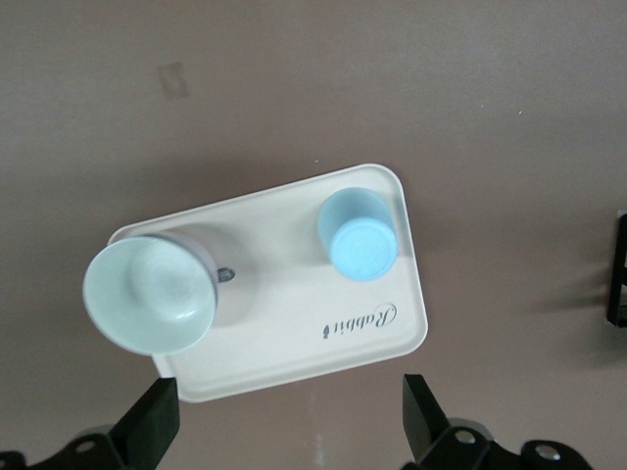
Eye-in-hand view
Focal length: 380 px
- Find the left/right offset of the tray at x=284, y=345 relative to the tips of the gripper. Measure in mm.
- left 26 millimetres
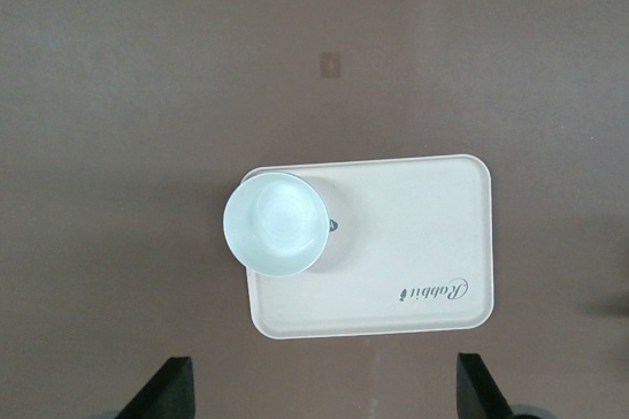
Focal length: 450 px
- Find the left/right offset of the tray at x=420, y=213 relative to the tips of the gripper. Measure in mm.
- right 89 millimetres
